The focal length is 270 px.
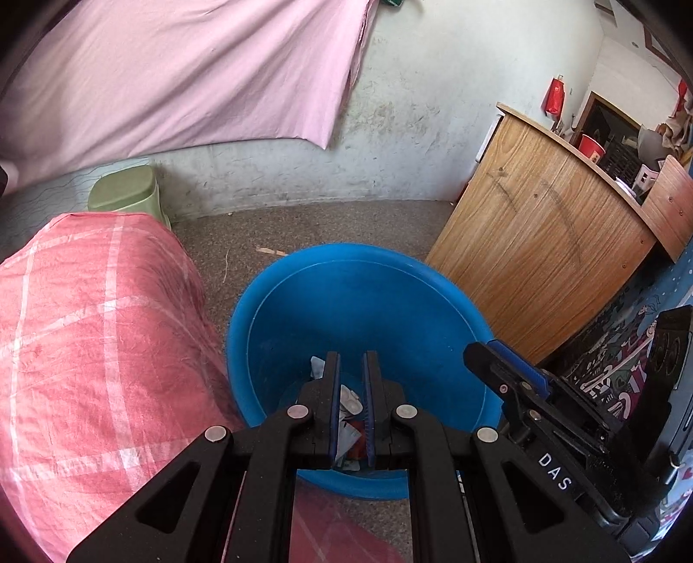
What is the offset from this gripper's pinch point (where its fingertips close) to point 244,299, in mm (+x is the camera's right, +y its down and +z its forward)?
(-92, -28, 93)

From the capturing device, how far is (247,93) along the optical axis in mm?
644

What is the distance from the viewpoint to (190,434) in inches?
4.14

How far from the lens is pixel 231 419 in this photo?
0.508ft

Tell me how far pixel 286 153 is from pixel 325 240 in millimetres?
403

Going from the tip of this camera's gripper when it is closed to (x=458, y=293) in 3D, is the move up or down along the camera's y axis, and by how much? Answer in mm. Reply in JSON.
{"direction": "up", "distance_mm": 32}

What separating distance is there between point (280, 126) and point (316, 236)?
47.4 centimetres

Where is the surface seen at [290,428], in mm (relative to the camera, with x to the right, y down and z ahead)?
(-17, 40, 69)

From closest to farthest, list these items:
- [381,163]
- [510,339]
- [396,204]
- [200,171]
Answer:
[510,339] → [200,171] → [381,163] → [396,204]

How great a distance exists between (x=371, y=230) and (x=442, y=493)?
1225 mm

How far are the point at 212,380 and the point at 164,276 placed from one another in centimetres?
10.0

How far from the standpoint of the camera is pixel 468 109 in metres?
1.167

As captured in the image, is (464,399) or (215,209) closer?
(464,399)

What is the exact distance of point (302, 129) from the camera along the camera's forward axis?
0.869m

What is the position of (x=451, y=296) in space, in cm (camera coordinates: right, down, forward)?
(12.3, 0.6, 29.9)

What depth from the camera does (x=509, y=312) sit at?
0.508m

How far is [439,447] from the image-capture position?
0.199 ft

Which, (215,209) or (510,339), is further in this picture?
(215,209)

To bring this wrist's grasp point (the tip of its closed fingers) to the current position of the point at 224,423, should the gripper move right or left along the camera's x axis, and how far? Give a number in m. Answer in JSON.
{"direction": "left", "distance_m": 0.078}

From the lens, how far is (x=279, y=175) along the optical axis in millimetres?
1018

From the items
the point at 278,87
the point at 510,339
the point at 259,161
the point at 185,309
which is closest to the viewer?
the point at 185,309

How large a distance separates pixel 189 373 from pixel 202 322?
18.5 cm

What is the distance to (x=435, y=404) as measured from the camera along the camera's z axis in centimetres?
30.2

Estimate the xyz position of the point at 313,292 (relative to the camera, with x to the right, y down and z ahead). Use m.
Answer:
(-0.041, 0.001, 0.312)

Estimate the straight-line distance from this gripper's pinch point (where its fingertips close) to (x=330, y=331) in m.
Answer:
0.266

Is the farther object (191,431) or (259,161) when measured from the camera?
(259,161)

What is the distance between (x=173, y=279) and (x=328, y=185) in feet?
3.611
